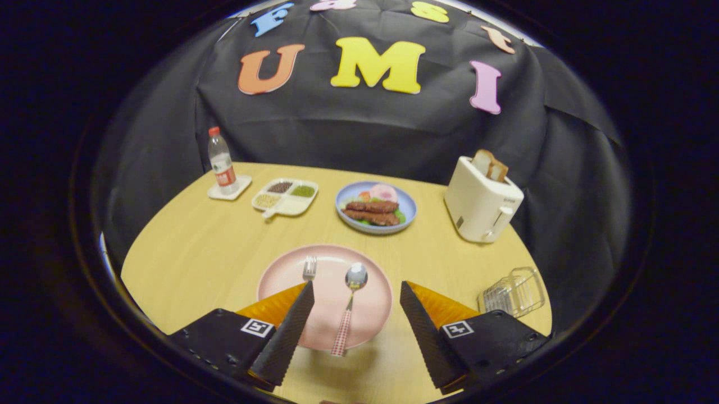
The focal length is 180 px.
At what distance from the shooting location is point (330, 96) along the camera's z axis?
559mm

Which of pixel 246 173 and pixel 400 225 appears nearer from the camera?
pixel 400 225

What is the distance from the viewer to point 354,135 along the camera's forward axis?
2.178 ft

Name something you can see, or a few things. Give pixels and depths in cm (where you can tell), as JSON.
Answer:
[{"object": "wire cutlery holder", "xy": [513, 292]}, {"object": "water bottle", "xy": [221, 163]}, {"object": "spoon", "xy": [351, 298], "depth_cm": 24.6}, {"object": "white toaster", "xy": [481, 207], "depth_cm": 33.7}, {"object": "pink plate", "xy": [292, 278], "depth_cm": 26.1}]

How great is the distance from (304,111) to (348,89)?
0.652ft

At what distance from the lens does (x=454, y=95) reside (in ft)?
1.715

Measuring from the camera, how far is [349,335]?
18.8cm

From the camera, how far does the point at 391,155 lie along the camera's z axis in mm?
711

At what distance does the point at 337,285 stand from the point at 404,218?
24.2cm

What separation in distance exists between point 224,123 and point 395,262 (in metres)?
0.964

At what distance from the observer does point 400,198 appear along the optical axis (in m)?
0.497

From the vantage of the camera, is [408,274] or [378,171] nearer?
[408,274]

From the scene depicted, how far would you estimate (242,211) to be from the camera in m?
0.400

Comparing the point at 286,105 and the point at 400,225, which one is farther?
the point at 286,105

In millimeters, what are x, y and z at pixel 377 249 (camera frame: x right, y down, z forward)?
(26, 99, 351)

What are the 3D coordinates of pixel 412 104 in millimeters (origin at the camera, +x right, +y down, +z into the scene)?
(185, -454, 572)

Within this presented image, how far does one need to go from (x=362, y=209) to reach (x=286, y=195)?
0.207 meters

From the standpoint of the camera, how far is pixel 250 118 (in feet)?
1.921
